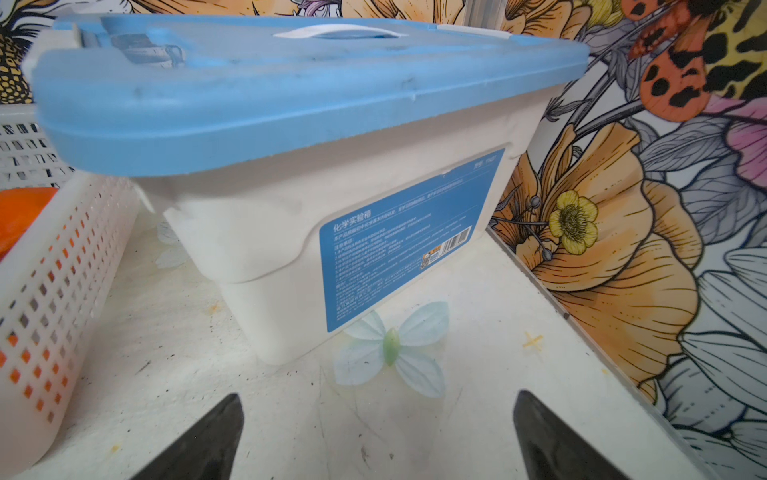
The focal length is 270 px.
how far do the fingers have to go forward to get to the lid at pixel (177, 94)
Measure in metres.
Looks like 0.016 metres.
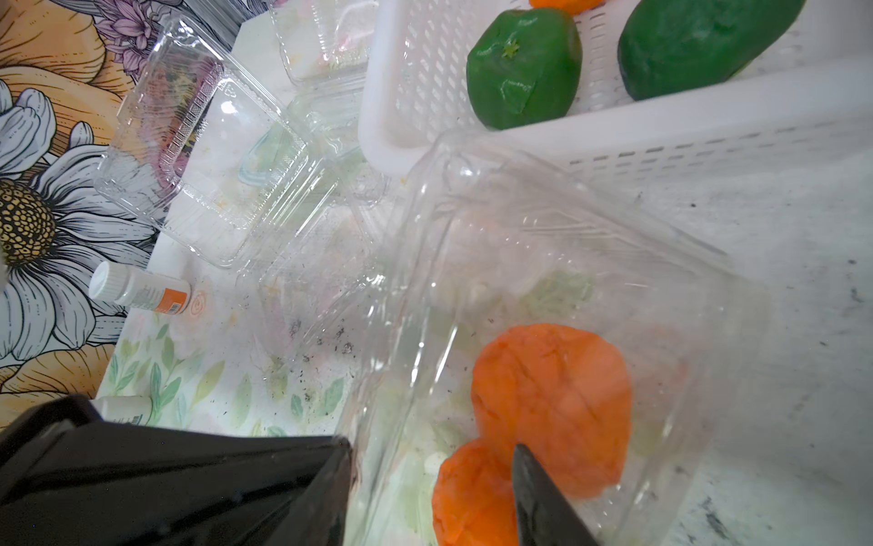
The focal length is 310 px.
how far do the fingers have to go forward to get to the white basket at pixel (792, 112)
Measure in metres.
Looks like 0.037 metres.
